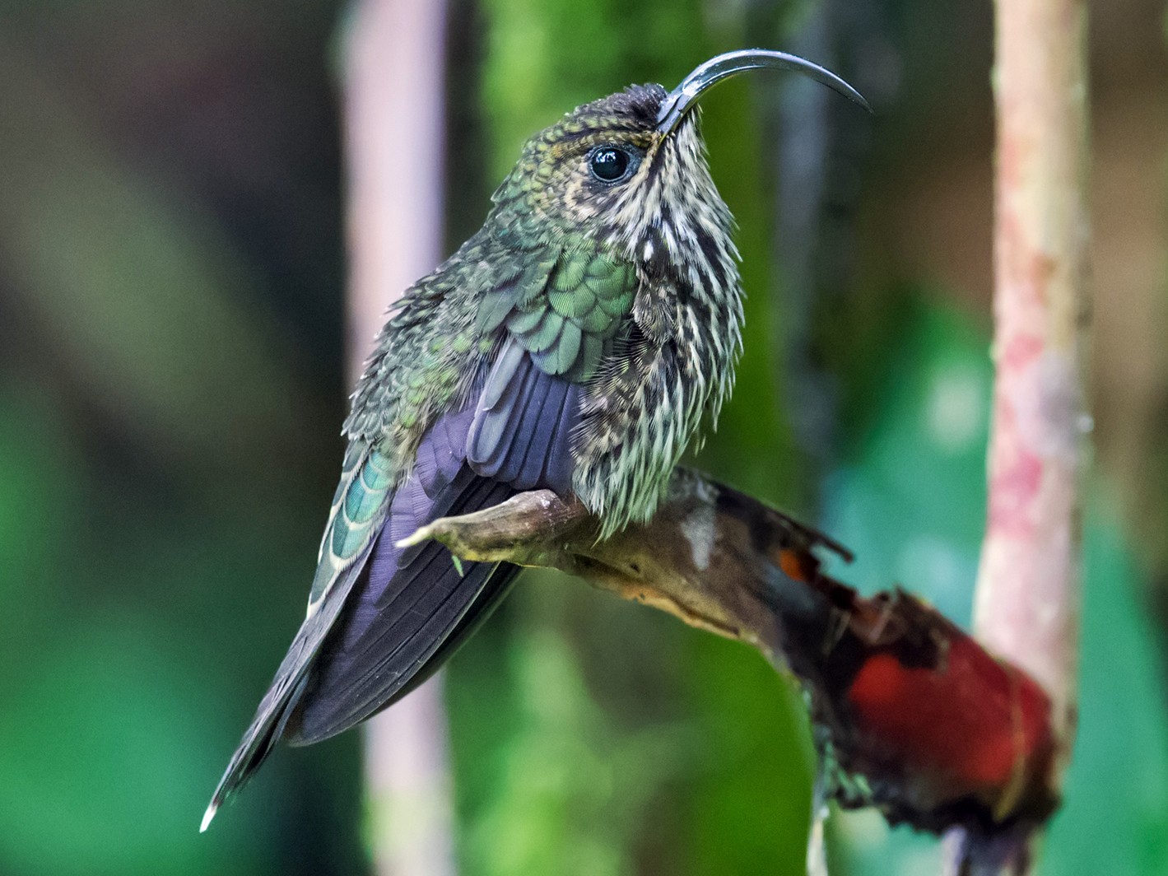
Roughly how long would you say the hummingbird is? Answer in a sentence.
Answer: The estimated length of the hummingbird is 0.114 metres.
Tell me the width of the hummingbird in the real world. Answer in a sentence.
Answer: The span of the hummingbird from edge to edge is 0.039 metres.
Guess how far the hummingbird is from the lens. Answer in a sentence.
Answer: The hummingbird is at a depth of 0.188 metres.
